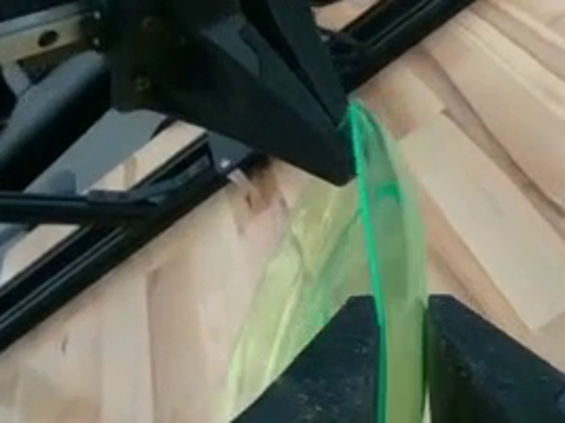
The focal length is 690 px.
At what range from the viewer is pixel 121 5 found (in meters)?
0.18

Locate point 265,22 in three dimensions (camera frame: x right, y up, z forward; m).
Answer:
(-0.005, 0.057, 0.205)

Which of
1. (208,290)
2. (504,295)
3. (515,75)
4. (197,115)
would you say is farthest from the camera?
(208,290)

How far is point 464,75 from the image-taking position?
49.8 centimetres

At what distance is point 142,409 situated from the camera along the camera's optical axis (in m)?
0.47

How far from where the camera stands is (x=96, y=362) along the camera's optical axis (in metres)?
0.54

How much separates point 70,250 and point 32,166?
256mm

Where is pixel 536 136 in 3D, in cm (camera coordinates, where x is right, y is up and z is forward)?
(15.8, 4.7, 41.2)

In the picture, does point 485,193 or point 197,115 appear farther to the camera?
point 485,193

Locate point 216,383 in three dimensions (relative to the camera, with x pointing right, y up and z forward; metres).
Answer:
(-0.041, -0.110, 0.443)

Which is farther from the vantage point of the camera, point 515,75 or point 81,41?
point 515,75

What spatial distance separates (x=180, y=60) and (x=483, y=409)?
6.29 inches

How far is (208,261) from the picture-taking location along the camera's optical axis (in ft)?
1.78

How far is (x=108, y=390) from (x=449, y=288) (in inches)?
10.56

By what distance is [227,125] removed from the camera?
211 millimetres

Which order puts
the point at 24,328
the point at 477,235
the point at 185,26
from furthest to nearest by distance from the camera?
the point at 24,328 > the point at 477,235 > the point at 185,26

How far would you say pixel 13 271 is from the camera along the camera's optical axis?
733 millimetres

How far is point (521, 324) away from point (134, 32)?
0.24 m

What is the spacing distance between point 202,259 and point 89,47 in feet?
1.16

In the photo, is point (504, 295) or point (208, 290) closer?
point (504, 295)

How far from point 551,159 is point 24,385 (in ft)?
1.48

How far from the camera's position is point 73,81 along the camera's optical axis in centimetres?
86.2

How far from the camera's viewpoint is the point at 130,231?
0.61m
